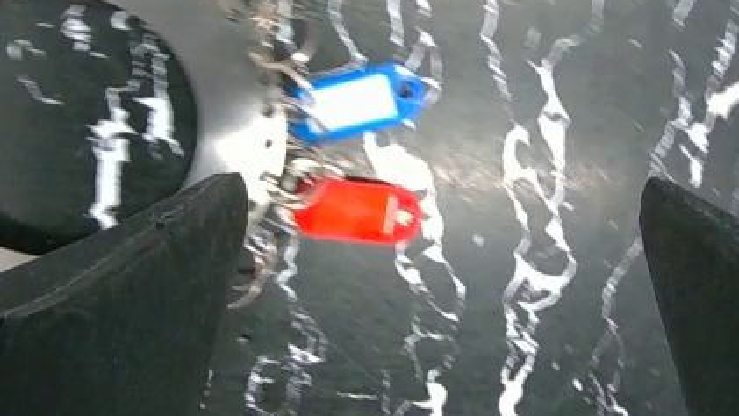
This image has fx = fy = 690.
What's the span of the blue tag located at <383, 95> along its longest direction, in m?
From one end to the other, the blue tag located at <383, 95> is roughly 0.043 m.

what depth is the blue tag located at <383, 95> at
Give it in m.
From where the picture was taken, the blue tag located at <383, 95> is about 0.245 m away.

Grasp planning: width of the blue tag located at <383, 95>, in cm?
The estimated width of the blue tag located at <383, 95> is 2.1 cm.

